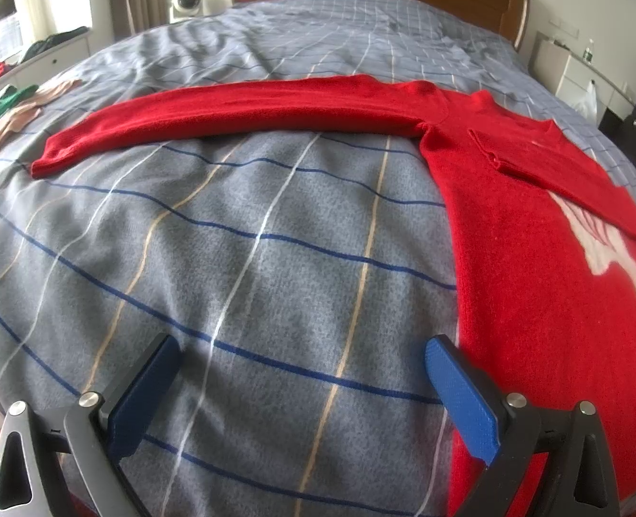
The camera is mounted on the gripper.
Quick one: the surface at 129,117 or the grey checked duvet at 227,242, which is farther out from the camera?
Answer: the surface at 129,117
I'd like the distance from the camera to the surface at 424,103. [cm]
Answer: 24.7 centimetres
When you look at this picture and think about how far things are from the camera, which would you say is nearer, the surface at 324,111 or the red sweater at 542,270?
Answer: the red sweater at 542,270
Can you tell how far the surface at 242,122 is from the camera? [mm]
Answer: 176 millimetres
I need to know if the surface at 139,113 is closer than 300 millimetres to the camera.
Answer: yep
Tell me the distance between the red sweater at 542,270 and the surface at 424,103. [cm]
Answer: 20.2 centimetres
